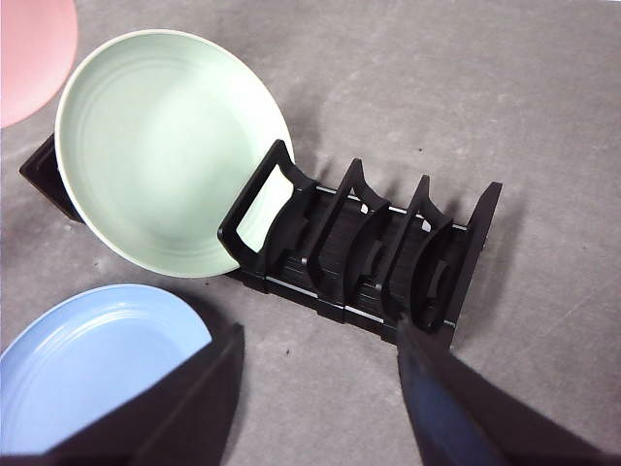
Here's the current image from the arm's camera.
Which direction, right or left, would a camera pan that heads toward the pale green round plate at 167,123?
[a] left [b] right
a
Using clock directions with 12 straight ahead, is the pink plate at 40,28 nearer 3 o'clock or 9 o'clock for someone behind the camera facing the same way?
[a] 9 o'clock [b] 3 o'clock
a
